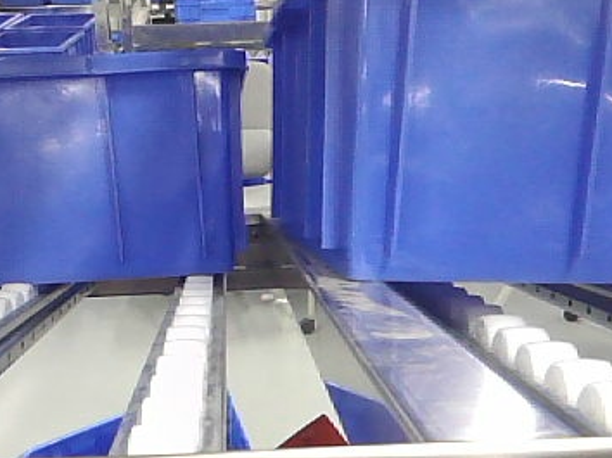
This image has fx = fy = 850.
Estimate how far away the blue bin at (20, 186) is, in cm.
65.0
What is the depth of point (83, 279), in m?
0.701
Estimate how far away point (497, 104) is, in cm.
44.9
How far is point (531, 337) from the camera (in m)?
0.400
